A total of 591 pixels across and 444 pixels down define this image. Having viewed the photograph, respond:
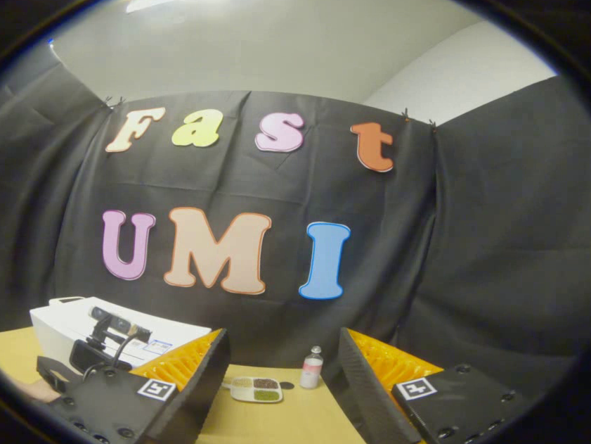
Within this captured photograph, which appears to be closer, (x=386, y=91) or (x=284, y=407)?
(x=284, y=407)

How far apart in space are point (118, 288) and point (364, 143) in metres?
1.216

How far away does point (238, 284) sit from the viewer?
0.741m

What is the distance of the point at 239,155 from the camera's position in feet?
2.756

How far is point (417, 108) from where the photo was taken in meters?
1.144

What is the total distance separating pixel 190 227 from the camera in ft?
2.459

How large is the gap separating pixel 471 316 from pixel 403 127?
3.135 feet

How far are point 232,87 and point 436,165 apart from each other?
196.4cm

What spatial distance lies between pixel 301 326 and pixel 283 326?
68mm

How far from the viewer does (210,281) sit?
72.8 centimetres

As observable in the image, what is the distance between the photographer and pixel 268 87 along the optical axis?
1.861 metres

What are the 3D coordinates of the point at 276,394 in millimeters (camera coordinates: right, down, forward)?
(-53, 602, 502)

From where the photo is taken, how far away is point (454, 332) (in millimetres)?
543

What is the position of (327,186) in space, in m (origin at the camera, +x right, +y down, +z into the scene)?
(0.120, -0.152, 0.841)

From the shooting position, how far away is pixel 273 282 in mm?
761

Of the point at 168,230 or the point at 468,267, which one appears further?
the point at 168,230

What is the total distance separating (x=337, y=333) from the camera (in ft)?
2.457

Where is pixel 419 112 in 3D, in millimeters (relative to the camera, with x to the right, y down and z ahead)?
(788, -805, 1119)

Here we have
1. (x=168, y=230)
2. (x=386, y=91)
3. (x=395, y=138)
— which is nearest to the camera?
(x=168, y=230)

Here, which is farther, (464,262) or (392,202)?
(392,202)

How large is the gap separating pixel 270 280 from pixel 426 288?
0.609m

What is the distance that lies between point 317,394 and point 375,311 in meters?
0.432

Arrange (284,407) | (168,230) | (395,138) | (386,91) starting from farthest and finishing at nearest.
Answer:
(386,91)
(395,138)
(168,230)
(284,407)
